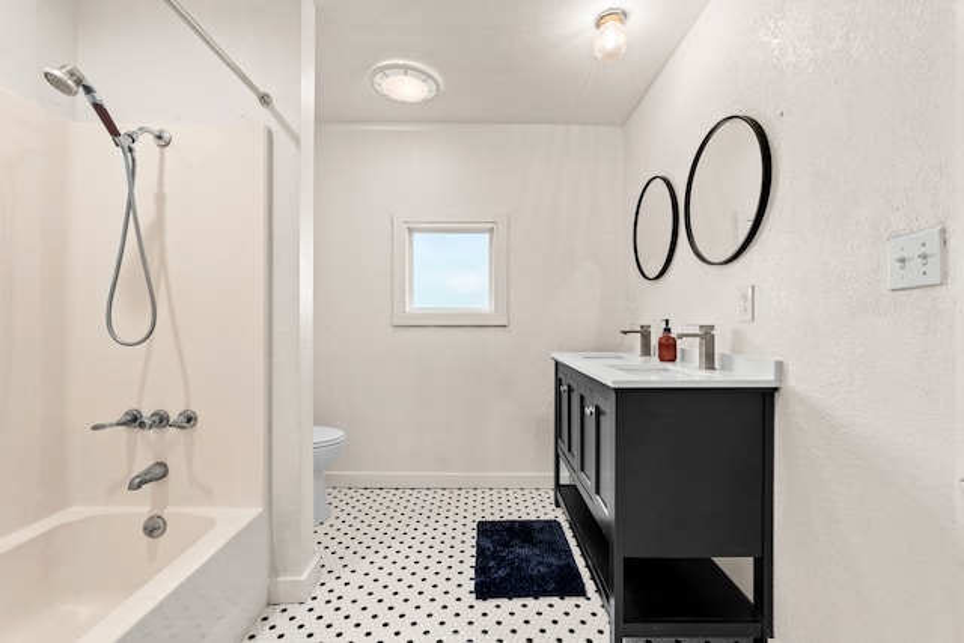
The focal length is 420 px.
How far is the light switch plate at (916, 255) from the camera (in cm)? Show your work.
Endpoints: (916, 230), (916, 288)
Physical size ≈ 11.8 cm
Size in pixels = 288 - 230 = 58 px
Depth = focal length · physical size / size in pixels = 420 · 11.8 / 58 = 85.4 cm
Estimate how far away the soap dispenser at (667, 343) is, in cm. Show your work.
Endpoints: (667, 318), (667, 362)
Physical size ≈ 19.6 cm
Size in pixels = 362 - 318 = 44 px
Depth = focal length · physical size / size in pixels = 420 · 19.6 / 44 = 187.1 cm
